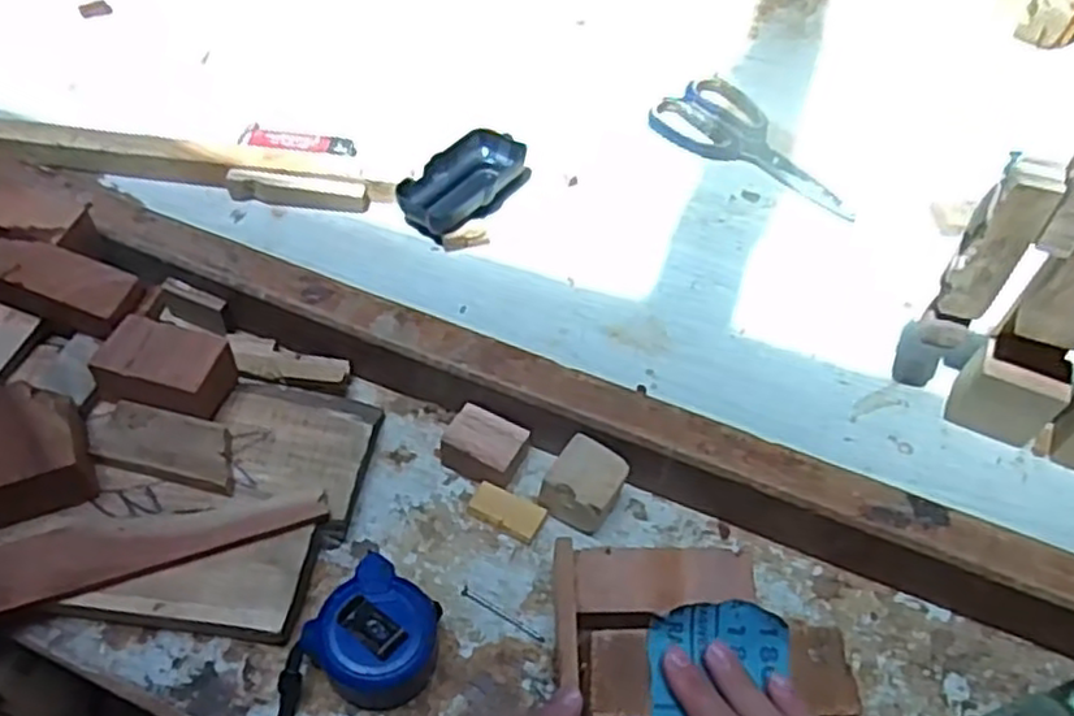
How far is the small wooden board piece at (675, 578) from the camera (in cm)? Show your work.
Edges: (576, 581), (754, 582)
Real span across the line of sight ≈ 9.1 cm
Span in the image = √((754 − 576)² + (582 − 581)²) = 178 px
Focal length ≈ 840 px
Distance from the camera = focal length × real span / span in the image = 840 × 9.1 / 178 = 42.9 cm
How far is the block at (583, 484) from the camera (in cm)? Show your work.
Edges: (607, 447), (560, 521)
Real span across the line of sight ≈ 5.0 cm
Span in the image = √((607 − 560)² + (521 − 447)²) = 88 px
Distance from the camera = focal length × real span / span in the image = 840 × 5.0 / 88 = 47.7 cm
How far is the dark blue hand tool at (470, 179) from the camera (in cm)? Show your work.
Edges: (406, 221), (525, 144)
Real span across the line of sight ≈ 10.8 cm
Span in the image = √((525 − 406)² + (221 − 144)²) = 142 px
Distance from the camera = focal length × real span / span in the image = 840 × 10.8 / 142 = 63.9 cm
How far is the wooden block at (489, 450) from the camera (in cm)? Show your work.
Edges: (444, 429), (520, 465)
Real span across the line of sight ≈ 5.0 cm
Span in the image = √((520 − 444)² + (465 − 429)²) = 84 px
Distance from the camera = focal length × real span / span in the image = 840 × 5.0 / 84 = 50.0 cm
